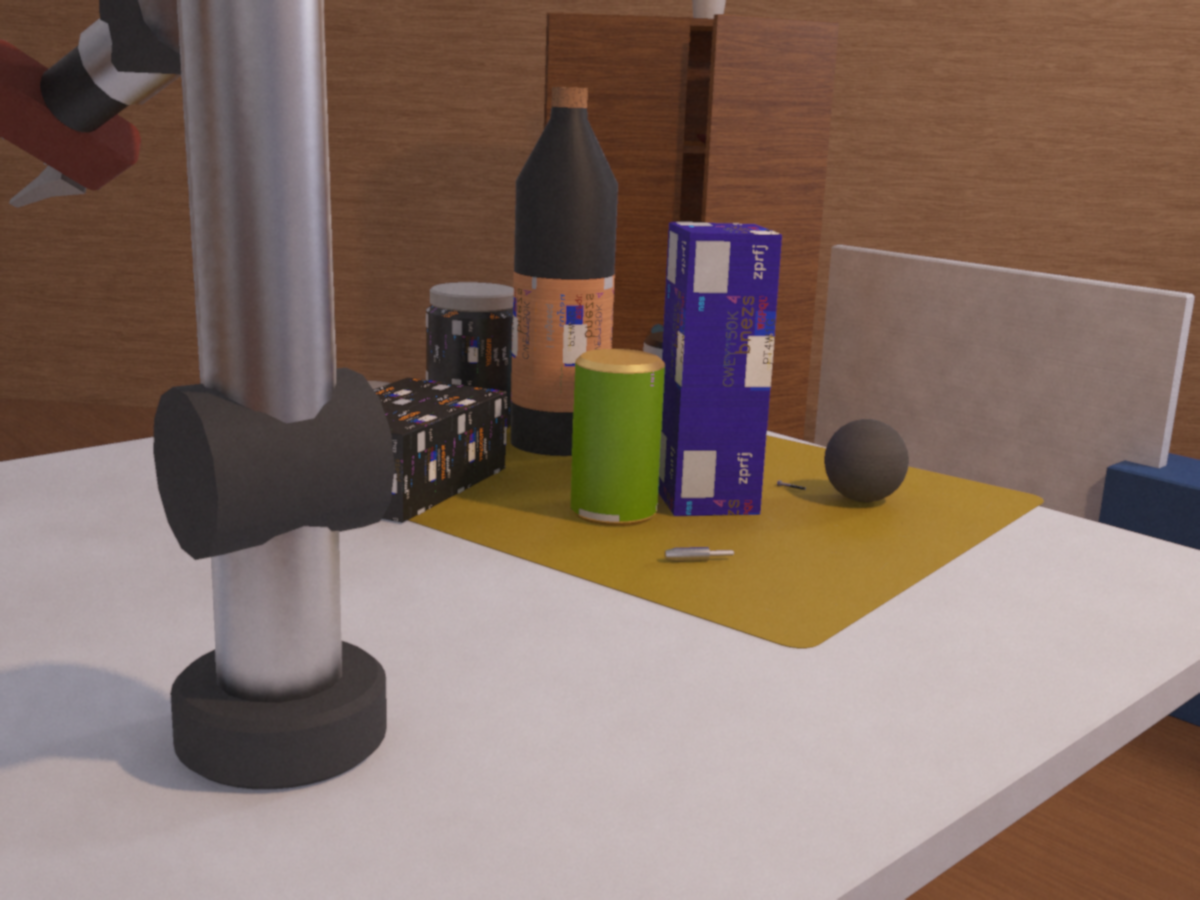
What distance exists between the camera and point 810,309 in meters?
2.54

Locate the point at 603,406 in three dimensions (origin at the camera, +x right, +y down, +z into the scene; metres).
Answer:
(0.003, -0.031, 0.920)

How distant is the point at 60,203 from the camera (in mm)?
4027

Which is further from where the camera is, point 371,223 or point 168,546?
point 371,223

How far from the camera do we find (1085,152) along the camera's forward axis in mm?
3669

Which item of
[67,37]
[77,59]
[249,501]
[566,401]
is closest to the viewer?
[249,501]

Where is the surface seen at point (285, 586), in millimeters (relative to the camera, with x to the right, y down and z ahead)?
(-142, 62, 577)

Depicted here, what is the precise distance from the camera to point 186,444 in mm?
556

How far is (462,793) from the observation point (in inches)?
23.13

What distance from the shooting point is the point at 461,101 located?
12.508 ft

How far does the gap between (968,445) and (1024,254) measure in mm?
1362

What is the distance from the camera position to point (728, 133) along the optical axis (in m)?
2.35

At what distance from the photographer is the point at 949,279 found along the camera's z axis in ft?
8.52

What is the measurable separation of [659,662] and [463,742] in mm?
142

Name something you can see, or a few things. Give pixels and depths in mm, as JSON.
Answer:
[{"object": "can", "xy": [616, 436], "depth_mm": 925}, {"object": "ball", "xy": [866, 460], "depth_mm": 990}]

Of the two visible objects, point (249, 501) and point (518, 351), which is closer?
point (249, 501)

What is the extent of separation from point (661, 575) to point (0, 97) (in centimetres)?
55.9

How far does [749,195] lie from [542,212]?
140.9 cm
